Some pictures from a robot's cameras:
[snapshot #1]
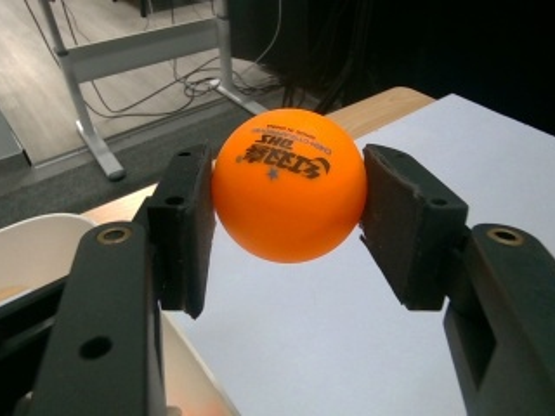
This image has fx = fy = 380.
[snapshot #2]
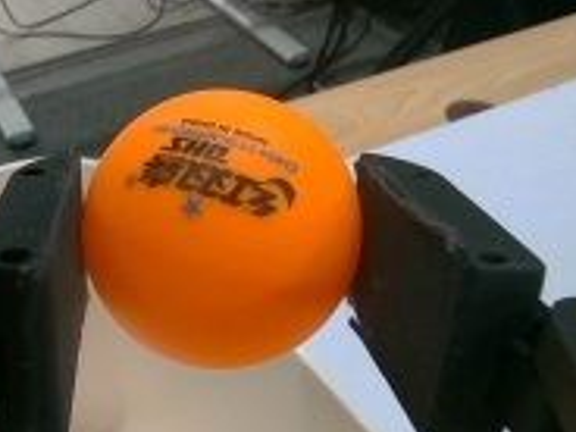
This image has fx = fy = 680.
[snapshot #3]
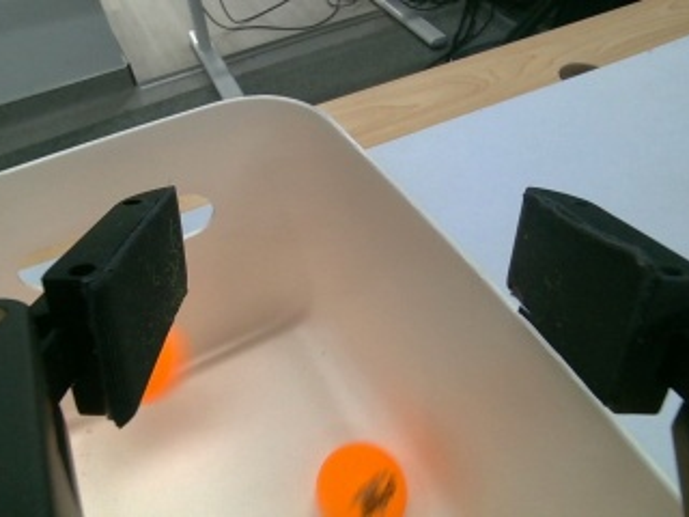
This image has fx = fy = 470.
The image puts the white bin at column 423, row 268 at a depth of 15.3 cm.
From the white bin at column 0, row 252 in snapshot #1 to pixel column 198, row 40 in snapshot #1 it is 184.2 cm.
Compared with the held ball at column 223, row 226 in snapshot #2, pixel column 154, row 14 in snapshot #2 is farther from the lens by 195.5 cm.
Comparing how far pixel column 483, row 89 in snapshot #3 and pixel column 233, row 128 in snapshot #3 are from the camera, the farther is pixel column 483, row 89 in snapshot #3.
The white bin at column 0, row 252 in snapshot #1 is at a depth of 19.0 cm.
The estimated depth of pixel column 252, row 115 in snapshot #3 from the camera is 17.6 cm.
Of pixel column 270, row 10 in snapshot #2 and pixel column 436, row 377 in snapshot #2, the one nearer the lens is pixel column 436, row 377 in snapshot #2.
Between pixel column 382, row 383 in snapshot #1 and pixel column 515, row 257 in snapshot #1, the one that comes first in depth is pixel column 515, row 257 in snapshot #1.
